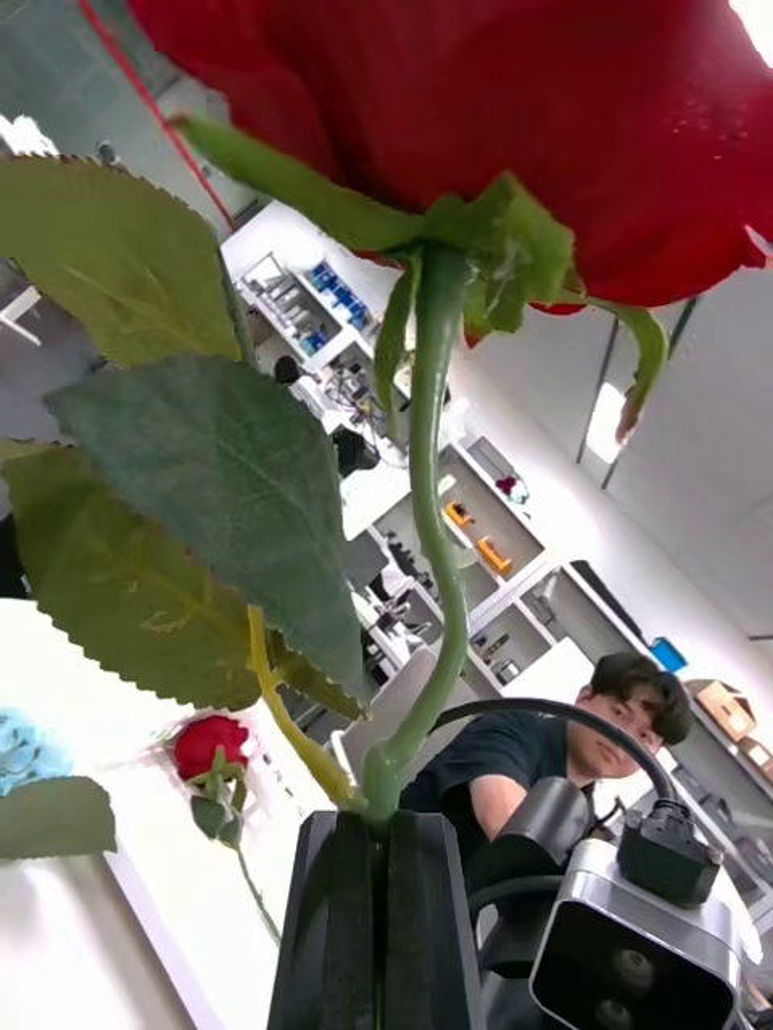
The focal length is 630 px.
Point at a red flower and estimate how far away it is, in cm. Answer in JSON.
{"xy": [197, 749], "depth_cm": 73.1}
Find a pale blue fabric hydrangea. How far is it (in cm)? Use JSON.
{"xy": [23, 752], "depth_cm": 48.1}
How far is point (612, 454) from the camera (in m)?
5.19
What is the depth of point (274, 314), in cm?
688.6
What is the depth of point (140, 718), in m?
0.65
